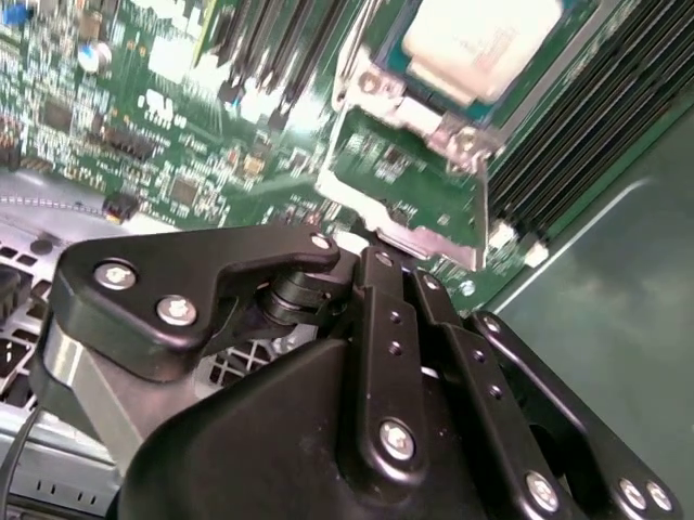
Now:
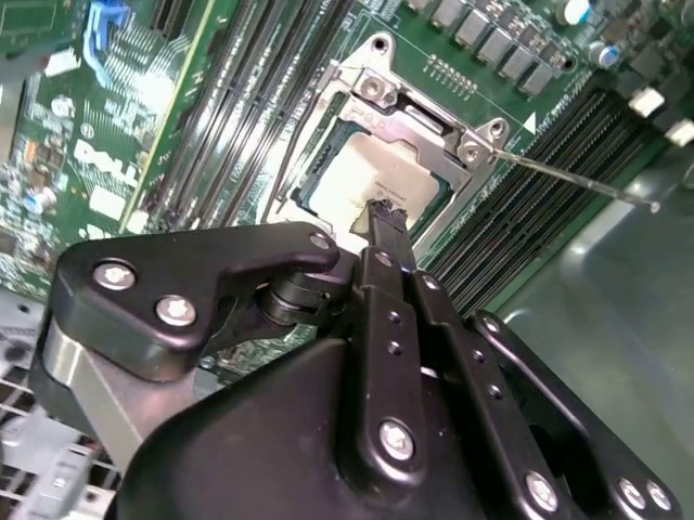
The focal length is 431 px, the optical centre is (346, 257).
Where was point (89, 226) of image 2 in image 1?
[149, 92]
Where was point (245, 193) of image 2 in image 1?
[325, 39]
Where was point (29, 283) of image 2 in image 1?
[85, 167]
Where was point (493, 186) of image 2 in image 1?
[626, 15]
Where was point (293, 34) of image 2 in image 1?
out of view
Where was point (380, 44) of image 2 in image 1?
out of view
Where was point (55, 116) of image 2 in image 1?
out of view
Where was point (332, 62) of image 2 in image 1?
out of view
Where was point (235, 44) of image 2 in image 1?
out of view
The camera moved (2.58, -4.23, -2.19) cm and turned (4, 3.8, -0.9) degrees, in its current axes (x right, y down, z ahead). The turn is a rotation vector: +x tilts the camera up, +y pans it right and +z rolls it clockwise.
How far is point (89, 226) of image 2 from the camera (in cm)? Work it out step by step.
Match in image 1: (149, 92)
Lens distortion: small
Without the rotation = (149, 92) rotated by (-4, -3.8, 0.9) degrees = (121, 118)
Disparity in y = 118 − 226 = -108 px
Pixels from centre = 118 − 257 = -139 px
Depth = (focal length × move down − pixels from centre × move ahead) / disparity = (431 × (-4.23) − (-139) × (-2.19)) / (-108) = (-1823.13 − 304.41) / (-108) = -2127.54 / (-108) = 19.7 cm
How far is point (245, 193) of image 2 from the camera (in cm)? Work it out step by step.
Match in image 1: (325, 39)
Lens distortion: small
Without the rotation = (325, 39) rotated by (-4, -3.8, 0.9) degrees = (300, 74)
Disparity in y = 74 − 193 = -119 px
Pixels from centre = 74 − 257 = -183 px
Depth = (focal length × move down − pixels from centre × move ahead) / disparity = (431 × (-4.23) − (-183) × (-2.19)) / (-119) = (-1823.13 − 400.77) / (-119) = -2223.9 / (-119) = 18.7 cm
